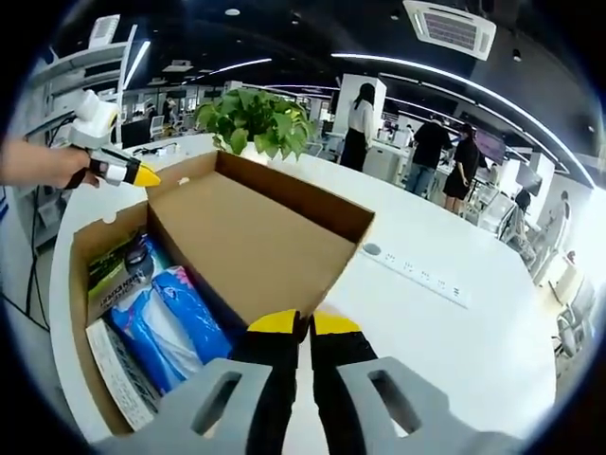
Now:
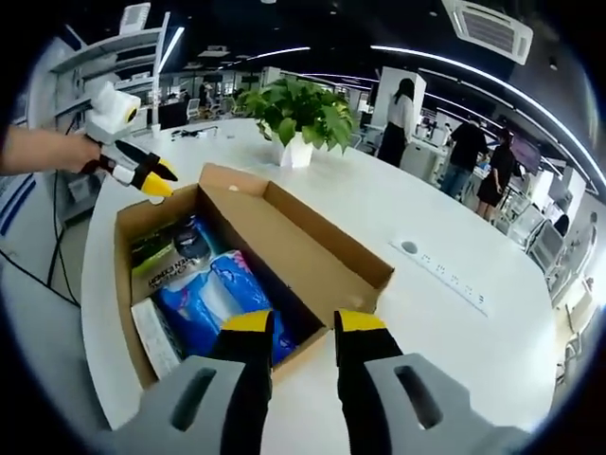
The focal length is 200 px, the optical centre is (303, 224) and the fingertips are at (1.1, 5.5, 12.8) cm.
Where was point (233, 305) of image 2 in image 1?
[174, 321]
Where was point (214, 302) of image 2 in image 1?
[156, 320]
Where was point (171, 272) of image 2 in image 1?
[120, 291]
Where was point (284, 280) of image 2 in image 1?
[222, 293]
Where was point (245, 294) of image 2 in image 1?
[187, 310]
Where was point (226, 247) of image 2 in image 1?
[170, 263]
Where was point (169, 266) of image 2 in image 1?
[118, 286]
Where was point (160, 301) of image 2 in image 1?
[111, 322]
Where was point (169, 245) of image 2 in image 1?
[119, 265]
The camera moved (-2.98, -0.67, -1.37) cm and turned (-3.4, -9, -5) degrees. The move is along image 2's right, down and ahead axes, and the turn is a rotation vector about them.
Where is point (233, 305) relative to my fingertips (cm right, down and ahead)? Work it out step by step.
In image 1: (174, 321)
Lens distortion: too large to triangulate
Depth: about 16.0 cm
Right of the camera: about -6.2 cm
Down from the camera: about 7.3 cm
Offset = (right, down, depth) - fingertips = (-6.2, 7.3, 16.0) - (1.1, 5.5, 12.8) = (-7.3, 1.8, 3.2) cm
Would the fingertips close on that exact spot? no
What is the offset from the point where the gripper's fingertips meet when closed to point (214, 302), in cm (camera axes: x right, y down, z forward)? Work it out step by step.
In image 1: (156, 320)
Lens distortion: too large to triangulate
Depth: about 15.5 cm
Right of the camera: about -7.8 cm
Down from the camera: about 7.0 cm
Offset = (right, down, depth) - fingertips = (-7.8, 7.0, 15.5) - (1.1, 5.5, 12.8) = (-8.9, 1.5, 2.7) cm
Would the fingertips close on that exact spot? no
